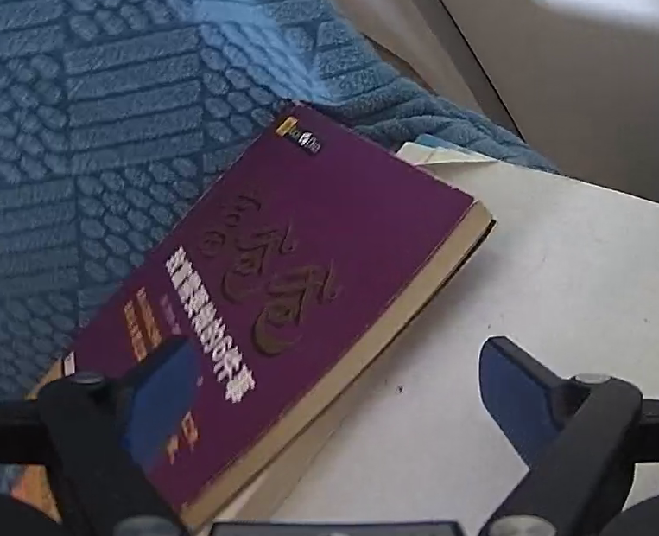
Of the white book at x=586, y=318 and the purple book at x=309, y=258, the one nearer the lens is the white book.
Relative to the camera, the spot at x=106, y=354 sits at a depth of 27.3cm.
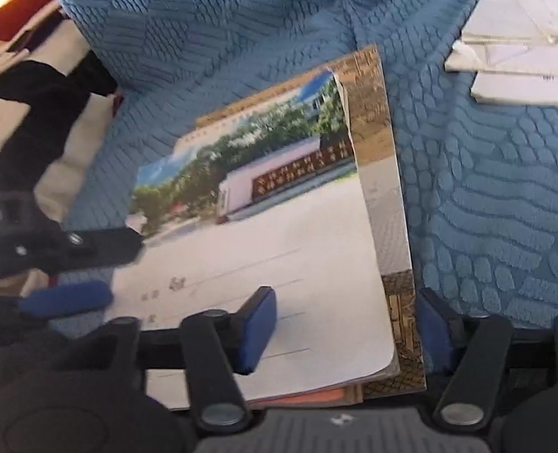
Of the spot at x=412, y=119 and the spot at x=534, y=267, the one nearer the lens is the spot at x=534, y=267.
Relative to the camera, the spot at x=541, y=149 sits at a depth of 17.9cm.
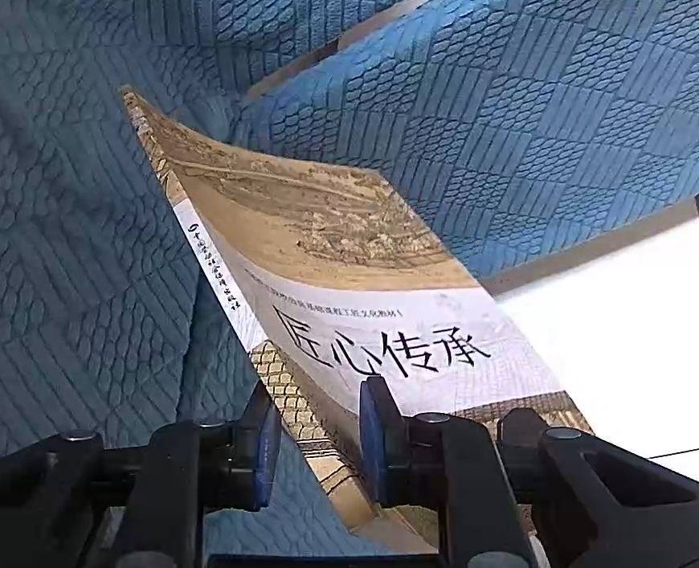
Of the spot at x=651, y=205 and the spot at x=173, y=361, the one nearer the lens is the spot at x=173, y=361.
Relative to the camera, the spot at x=77, y=328 sits at a depth of 29.9cm.
